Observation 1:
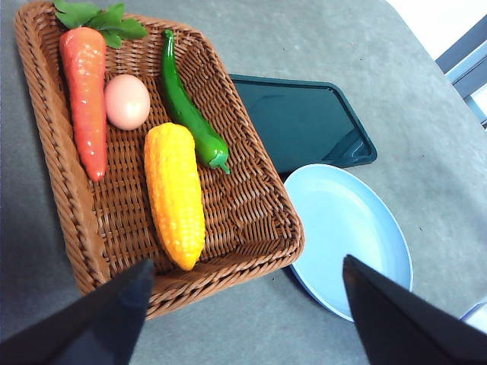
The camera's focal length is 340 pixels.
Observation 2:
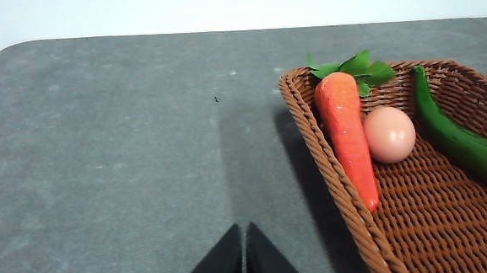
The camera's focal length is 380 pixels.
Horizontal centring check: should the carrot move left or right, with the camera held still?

Left.

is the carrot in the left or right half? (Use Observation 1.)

Left.

